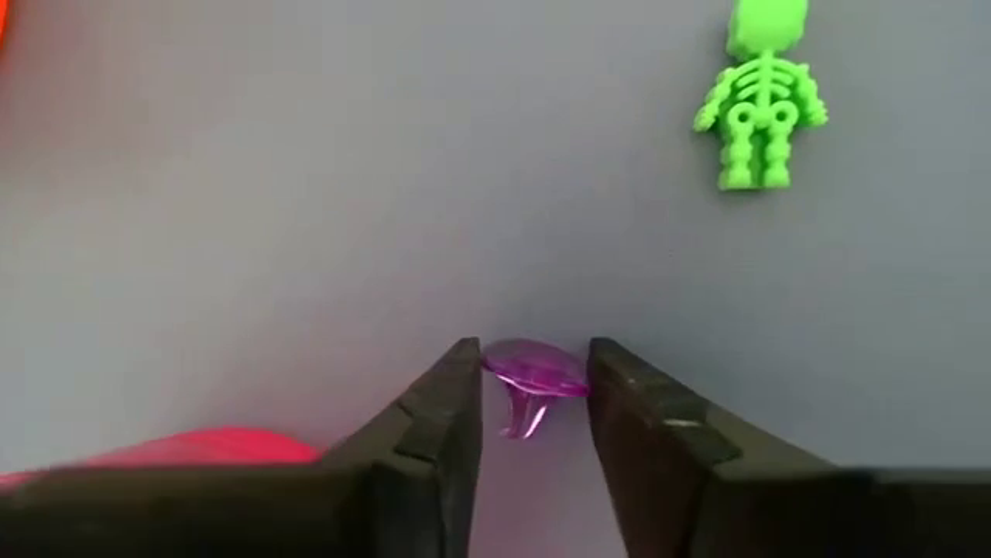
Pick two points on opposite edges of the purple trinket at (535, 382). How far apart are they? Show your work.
Actual span ≈ 1.7 cm
Endpoints: (506, 391), (584, 369)
Span in the image = √((584 − 506)² + (391 − 369)²) = 81 px
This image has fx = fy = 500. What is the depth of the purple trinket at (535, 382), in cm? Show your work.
Depth = focal length × actual span ÷ span in the image = 500 × 1.7 ÷ 81 = 10.5 cm
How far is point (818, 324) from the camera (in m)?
0.09
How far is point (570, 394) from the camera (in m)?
0.10
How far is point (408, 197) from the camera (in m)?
0.11
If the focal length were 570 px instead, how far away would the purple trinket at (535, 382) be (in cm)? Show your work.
Depth = focal length × actual span ÷ span in the image = 570 × 1.7 ÷ 81 = 12.0 cm
